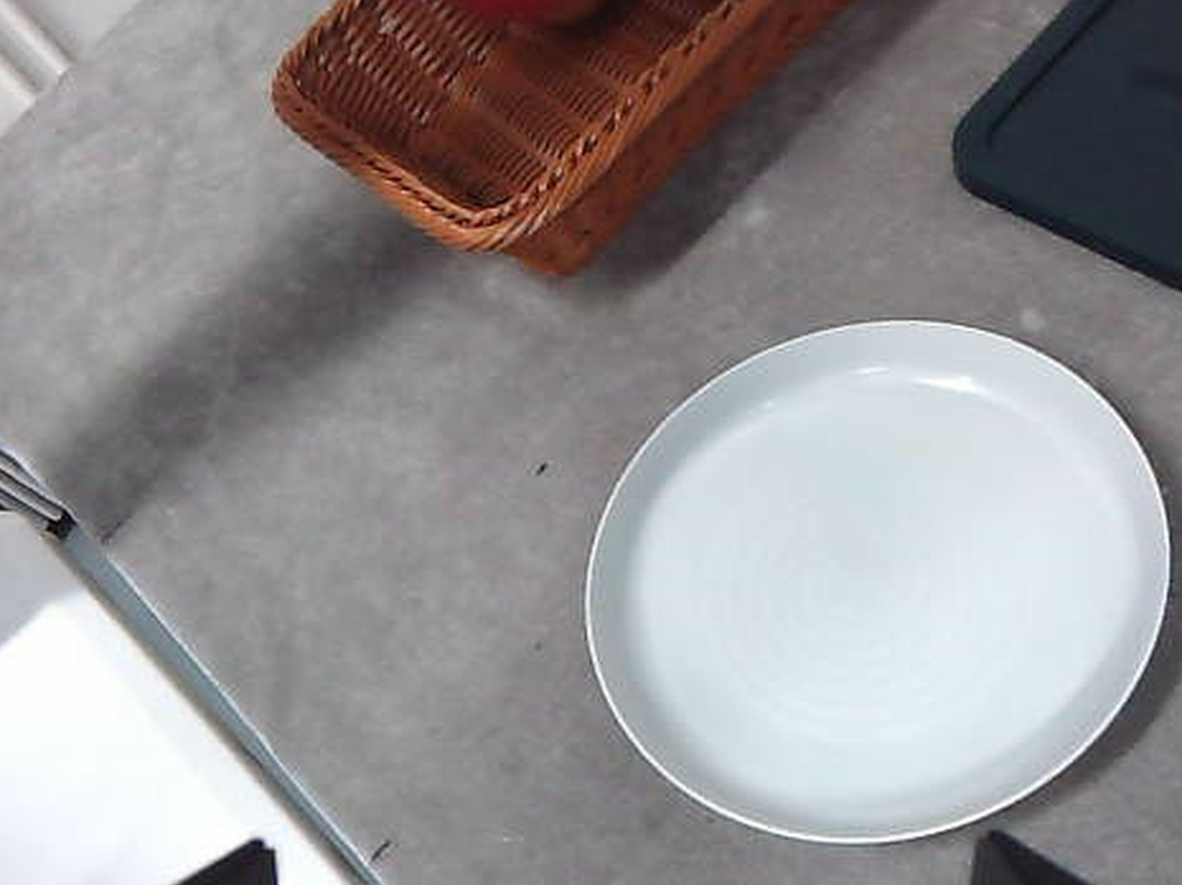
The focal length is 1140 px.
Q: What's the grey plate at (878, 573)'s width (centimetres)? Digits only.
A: 18.5
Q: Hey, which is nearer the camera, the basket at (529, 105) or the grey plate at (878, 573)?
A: grey plate
